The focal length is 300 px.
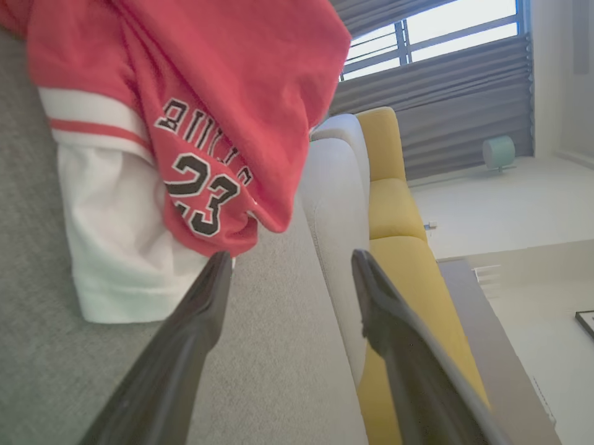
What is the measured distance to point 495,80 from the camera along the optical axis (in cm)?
316.0

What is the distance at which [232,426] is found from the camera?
6.92 inches

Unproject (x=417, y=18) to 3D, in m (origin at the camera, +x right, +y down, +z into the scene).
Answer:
(1.267, -2.146, 3.221)

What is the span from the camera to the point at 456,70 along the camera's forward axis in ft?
10.493

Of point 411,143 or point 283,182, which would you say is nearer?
point 283,182

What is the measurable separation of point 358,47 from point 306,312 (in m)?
3.722

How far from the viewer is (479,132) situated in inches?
132.33

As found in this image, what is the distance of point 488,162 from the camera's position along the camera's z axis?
3.035 m

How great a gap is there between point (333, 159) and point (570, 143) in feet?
10.842

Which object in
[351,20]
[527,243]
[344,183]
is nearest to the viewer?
[344,183]

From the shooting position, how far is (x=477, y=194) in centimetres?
274.6

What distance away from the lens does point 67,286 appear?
0.107 meters

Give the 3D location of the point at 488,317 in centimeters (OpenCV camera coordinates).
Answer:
(90.6, 45.3, 141.3)

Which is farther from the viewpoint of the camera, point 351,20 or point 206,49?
point 351,20

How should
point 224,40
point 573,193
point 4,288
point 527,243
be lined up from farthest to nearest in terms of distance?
point 573,193 > point 527,243 > point 224,40 > point 4,288

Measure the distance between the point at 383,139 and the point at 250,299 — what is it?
9.059 feet

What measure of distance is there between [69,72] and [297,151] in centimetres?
10.5

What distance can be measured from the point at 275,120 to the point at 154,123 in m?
0.061

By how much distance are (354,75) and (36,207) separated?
152.19 inches

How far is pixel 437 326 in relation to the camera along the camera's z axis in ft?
3.377

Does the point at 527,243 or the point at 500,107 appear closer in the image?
the point at 527,243

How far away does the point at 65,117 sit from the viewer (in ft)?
0.321

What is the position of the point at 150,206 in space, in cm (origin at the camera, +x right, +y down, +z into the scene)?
(-6.5, -0.7, 13.3)
